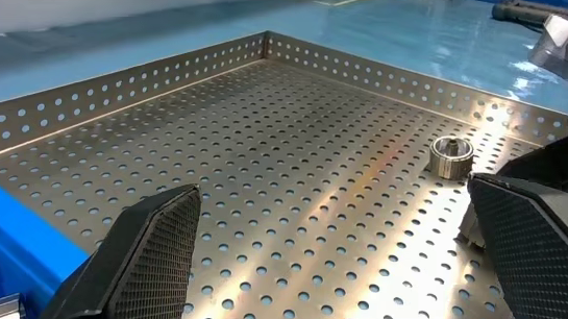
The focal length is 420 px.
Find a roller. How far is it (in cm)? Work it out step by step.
Position in the image: (449, 157)
Endpoints: (429, 154), (473, 162)
Size in pixels = √((473 − 429)² + (162 − 154)²) = 45 px
Real size ≈ 3.5 cm
Distance = focal length × real size / size in pixels = 420 × 3.5 / 45 = 32.7 cm
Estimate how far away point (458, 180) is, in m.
0.342
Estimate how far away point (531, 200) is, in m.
0.081
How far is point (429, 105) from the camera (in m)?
0.465
